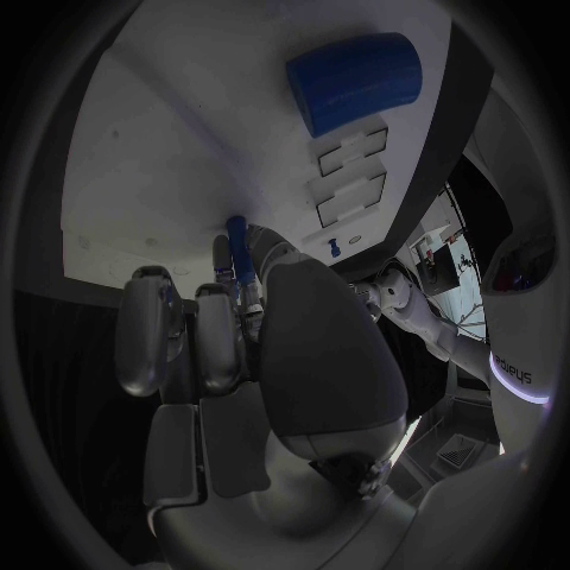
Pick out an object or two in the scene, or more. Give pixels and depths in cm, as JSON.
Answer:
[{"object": "slim blue peg", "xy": [239, 244], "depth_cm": 11.8}]

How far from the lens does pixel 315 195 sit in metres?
0.121

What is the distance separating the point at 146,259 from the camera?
5.24 inches

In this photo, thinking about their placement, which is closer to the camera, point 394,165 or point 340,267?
point 394,165

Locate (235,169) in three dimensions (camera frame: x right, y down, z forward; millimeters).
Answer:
(-29, -58, 89)

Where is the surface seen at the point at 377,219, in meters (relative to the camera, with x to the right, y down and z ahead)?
(0.143, -0.078, 0.206)

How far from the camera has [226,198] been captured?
10.0 centimetres

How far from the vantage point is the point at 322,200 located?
12.2 cm

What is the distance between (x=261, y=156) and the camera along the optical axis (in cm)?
9.2

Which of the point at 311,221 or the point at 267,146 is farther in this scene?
the point at 311,221

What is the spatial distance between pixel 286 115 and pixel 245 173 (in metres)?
0.042

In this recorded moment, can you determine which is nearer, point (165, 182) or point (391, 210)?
point (165, 182)

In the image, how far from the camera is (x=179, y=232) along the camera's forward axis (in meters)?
0.107

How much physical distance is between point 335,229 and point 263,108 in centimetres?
15.6

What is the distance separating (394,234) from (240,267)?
343 millimetres

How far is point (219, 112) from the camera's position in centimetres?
6.0

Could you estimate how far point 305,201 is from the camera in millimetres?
144

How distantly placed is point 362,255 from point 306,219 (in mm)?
255
